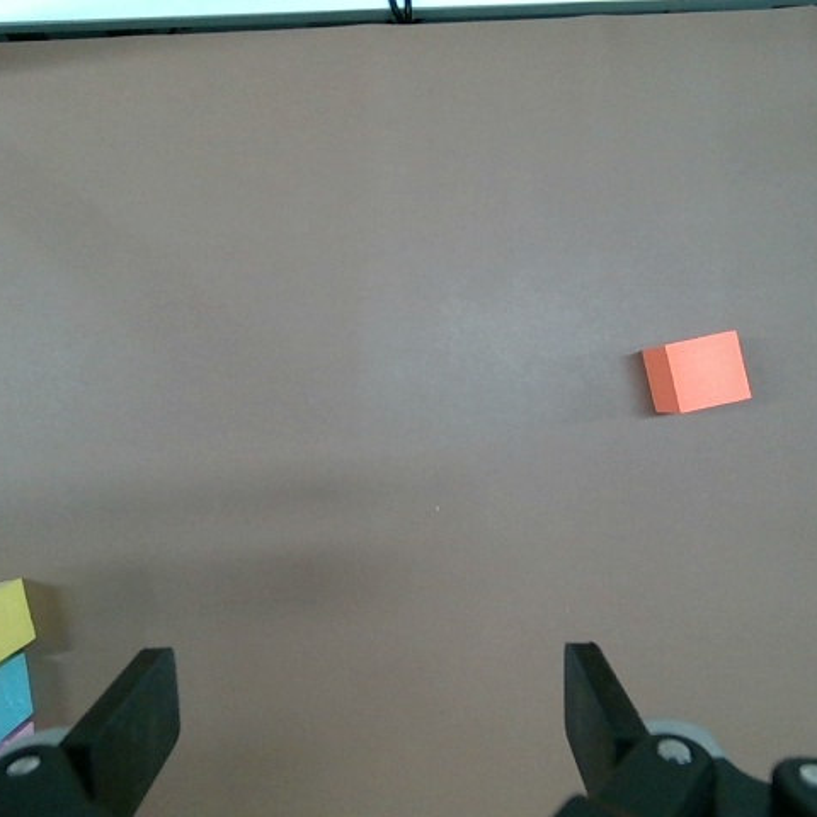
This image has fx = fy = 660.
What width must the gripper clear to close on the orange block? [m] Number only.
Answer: 0.076
